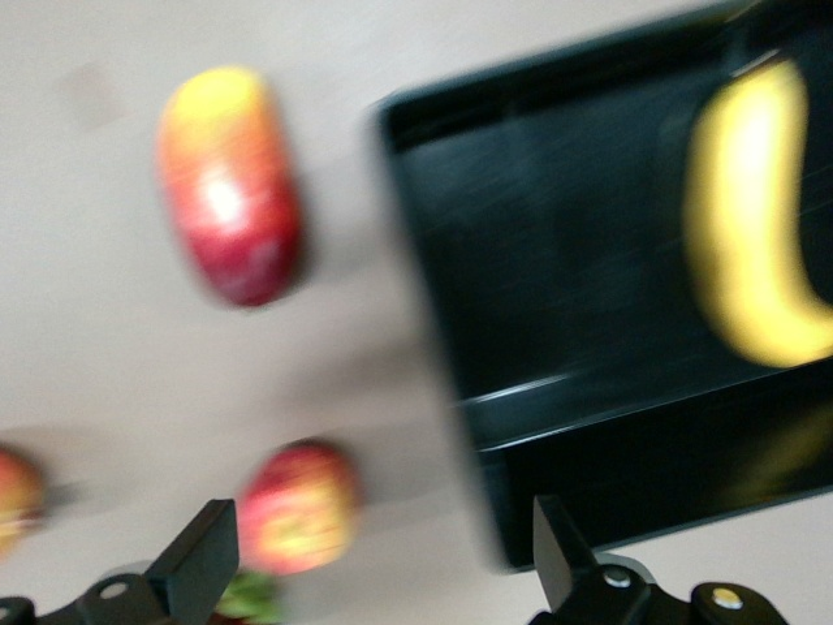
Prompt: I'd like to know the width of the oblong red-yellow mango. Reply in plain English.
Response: It measures about 6.1 cm.

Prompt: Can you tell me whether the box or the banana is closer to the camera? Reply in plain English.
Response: The banana.

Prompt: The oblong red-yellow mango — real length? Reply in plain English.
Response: It measures roughly 11.4 cm.

